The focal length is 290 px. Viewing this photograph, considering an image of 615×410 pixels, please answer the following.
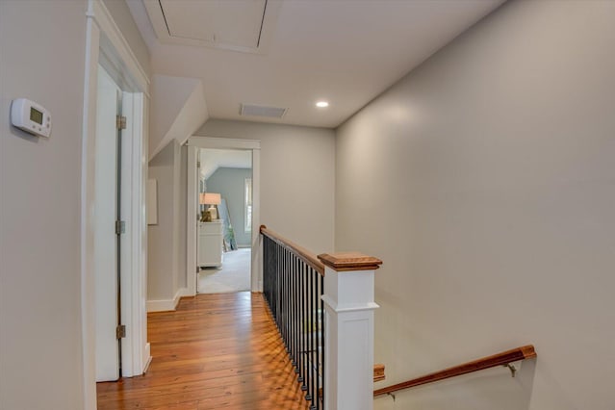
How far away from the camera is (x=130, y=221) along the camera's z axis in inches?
75.2

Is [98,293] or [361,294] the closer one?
[361,294]

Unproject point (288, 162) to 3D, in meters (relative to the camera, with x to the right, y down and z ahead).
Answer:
(-0.28, -0.62, 4.12)

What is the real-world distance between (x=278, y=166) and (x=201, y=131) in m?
1.12

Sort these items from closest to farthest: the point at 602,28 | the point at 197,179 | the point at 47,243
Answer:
the point at 47,243, the point at 602,28, the point at 197,179

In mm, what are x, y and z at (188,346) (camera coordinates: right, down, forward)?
(-1000, 1190, 2393)

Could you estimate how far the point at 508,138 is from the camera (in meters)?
1.68

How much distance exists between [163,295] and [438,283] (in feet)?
9.34

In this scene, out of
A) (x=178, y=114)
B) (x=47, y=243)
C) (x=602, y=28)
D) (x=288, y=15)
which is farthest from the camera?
(x=178, y=114)

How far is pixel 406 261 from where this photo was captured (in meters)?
2.59

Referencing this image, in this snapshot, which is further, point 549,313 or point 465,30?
point 465,30

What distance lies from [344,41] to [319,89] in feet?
2.79

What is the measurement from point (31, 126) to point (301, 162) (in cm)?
345

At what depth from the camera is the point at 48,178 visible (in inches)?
37.3

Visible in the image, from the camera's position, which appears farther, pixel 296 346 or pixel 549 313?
pixel 296 346

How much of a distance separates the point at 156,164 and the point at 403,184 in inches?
106

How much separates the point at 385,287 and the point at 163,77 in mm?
2901

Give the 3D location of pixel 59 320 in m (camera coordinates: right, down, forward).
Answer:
(-0.87, 0.41, 1.00)

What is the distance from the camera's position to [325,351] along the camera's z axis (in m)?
1.28

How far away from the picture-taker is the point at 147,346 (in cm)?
214

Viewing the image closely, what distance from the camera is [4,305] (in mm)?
759

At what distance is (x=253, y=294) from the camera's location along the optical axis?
383 centimetres

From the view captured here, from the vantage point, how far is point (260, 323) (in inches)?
113
